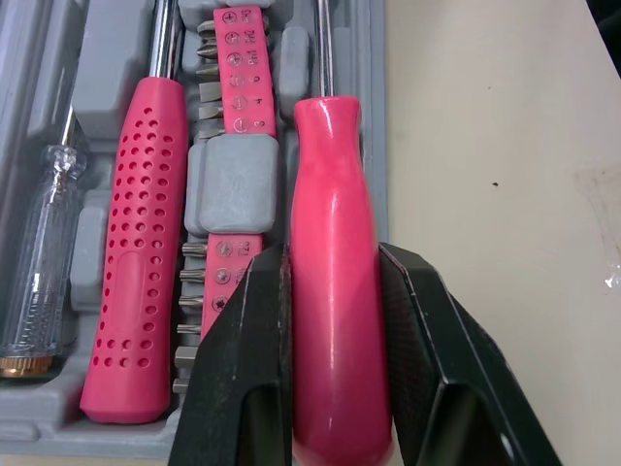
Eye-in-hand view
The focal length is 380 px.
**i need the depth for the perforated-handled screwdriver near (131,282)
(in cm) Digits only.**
10.0

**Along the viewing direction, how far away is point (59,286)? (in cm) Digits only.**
11.0

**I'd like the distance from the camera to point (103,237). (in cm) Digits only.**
11.1

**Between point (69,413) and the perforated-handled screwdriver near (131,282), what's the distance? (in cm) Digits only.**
3.6

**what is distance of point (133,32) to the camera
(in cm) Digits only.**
12.2

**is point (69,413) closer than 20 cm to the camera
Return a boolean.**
True

